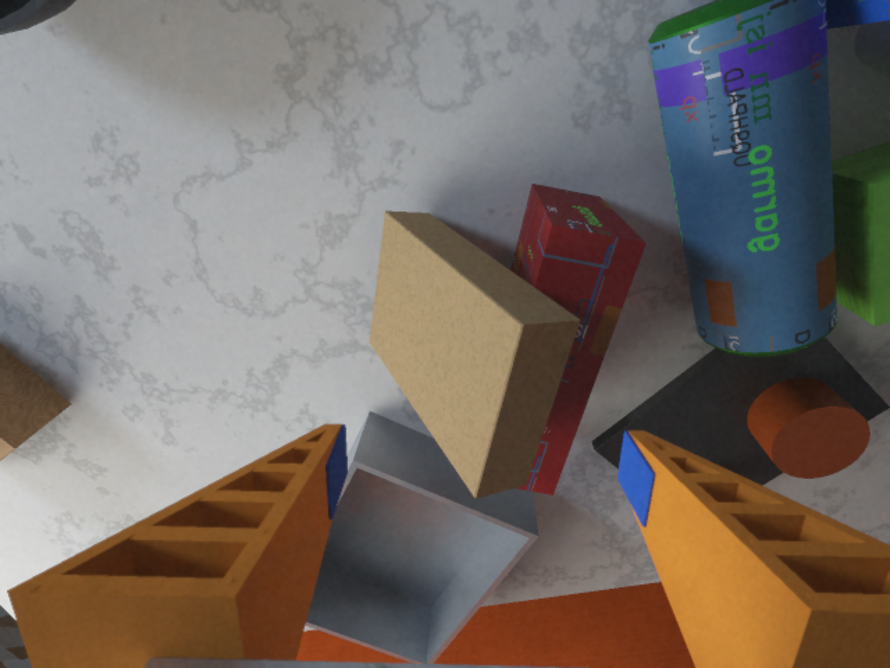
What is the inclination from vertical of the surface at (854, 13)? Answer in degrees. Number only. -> 0
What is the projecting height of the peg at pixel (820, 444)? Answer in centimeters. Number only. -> 2.6
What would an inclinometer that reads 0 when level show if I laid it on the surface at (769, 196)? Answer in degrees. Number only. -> 8
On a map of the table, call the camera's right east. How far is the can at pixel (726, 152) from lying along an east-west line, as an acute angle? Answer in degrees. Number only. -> 70
